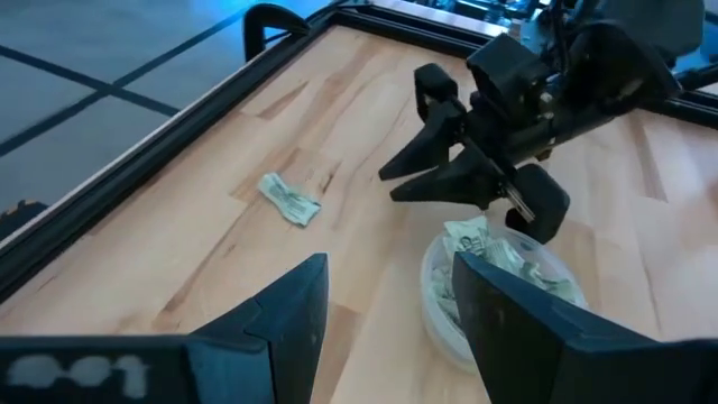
<question>Check whether the black frame rail sits less than 40 cm away from the jaw tips.
1. Yes
2. No</question>
<answer>1.</answer>
